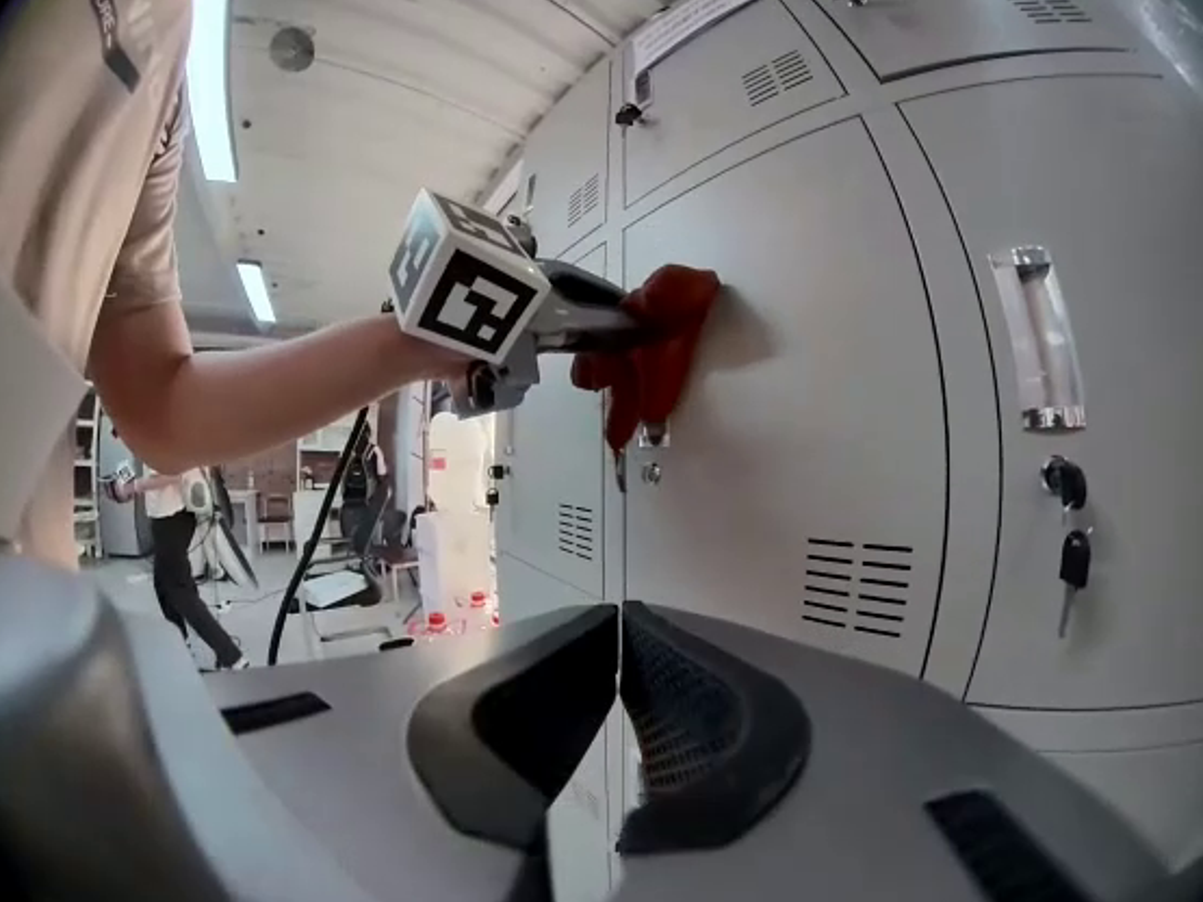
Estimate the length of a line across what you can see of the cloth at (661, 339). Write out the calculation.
Real size ≈ 14.6 cm
Edges: (609, 403), (715, 274)
Size in pixels = √((715 − 609)² + (403 − 274)²) = 167 px
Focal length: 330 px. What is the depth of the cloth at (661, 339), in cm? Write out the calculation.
Distance = focal length × real size / size in pixels = 330 × 14.6 / 167 = 28.9 cm
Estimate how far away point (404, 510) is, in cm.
295.9
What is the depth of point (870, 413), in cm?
17.6
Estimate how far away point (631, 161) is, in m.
0.339
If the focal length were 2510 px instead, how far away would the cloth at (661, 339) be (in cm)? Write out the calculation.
Distance = focal length × real size / size in pixels = 2510 × 14.6 / 167 = 219.4 cm
